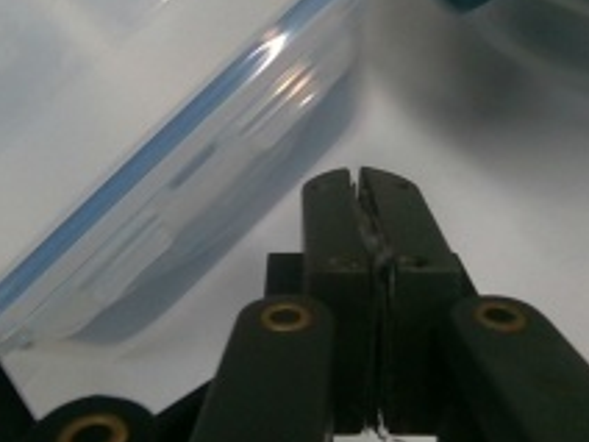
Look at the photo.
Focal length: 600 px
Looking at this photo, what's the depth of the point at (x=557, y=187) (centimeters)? 16.2
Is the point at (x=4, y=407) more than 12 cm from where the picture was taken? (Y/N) Y
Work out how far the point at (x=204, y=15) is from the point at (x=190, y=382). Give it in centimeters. 9.9
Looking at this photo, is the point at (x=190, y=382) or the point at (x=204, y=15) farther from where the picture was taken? point at (x=190, y=382)
